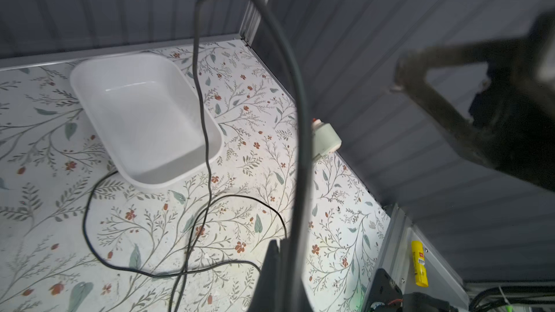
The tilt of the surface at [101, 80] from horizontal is 77°.
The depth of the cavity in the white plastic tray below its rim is 0.062m.
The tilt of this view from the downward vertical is 39°.
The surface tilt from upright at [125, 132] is 89°.
